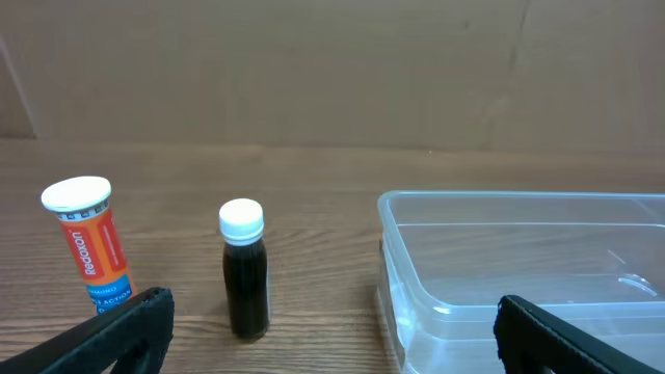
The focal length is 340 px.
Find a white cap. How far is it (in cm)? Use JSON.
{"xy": [241, 212], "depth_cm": 23.7}
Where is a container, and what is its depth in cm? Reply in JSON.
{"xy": [564, 249], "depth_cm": 32.5}
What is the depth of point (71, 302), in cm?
29.0
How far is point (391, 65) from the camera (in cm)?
56.6
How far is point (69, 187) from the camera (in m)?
0.201
